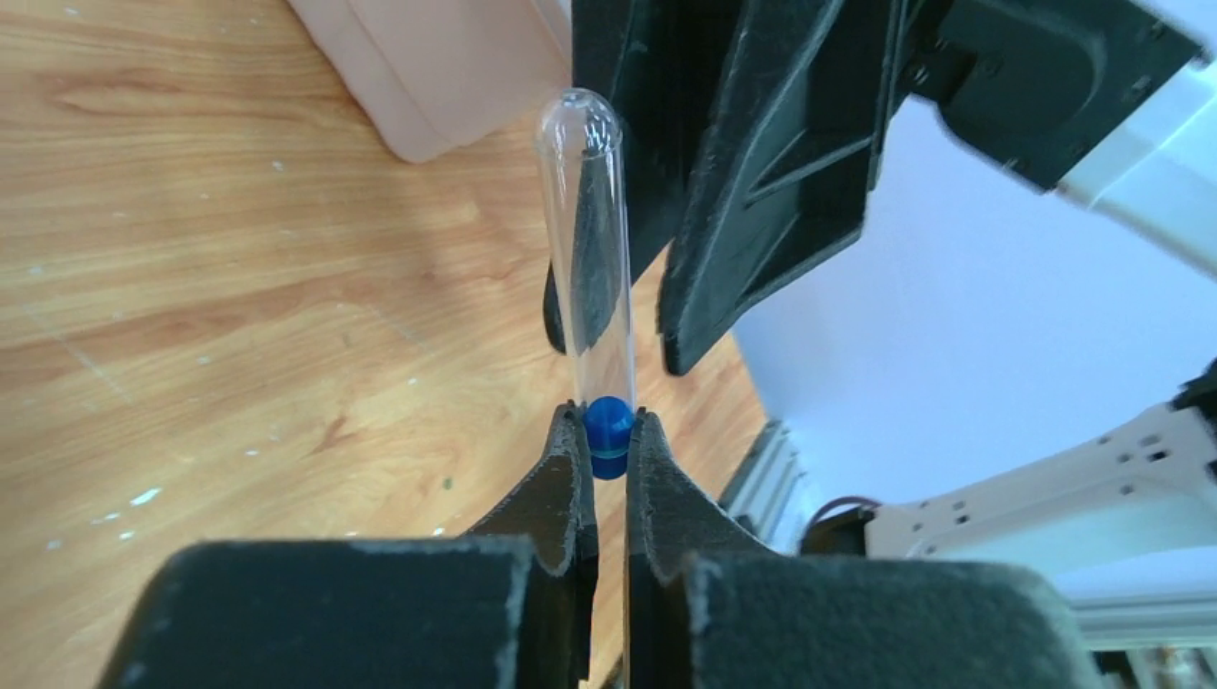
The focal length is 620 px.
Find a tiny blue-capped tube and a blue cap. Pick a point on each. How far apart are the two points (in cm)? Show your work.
Tiny blue-capped tube: pixel (580, 125), depth: about 8.3 cm
Blue cap: pixel (610, 415), depth: about 12.2 cm
Difference across the image: about 4.3 cm
Depth difference = 12.2 - 8.3 = 3.9 cm
Straight-line distance = sqrt(difference across the image^2 + depth difference^2) = sqrt(4.3^2 + 3.9^2) = 5.8 cm
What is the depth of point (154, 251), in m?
0.23
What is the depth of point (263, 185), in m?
0.28
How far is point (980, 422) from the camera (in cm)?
67.9
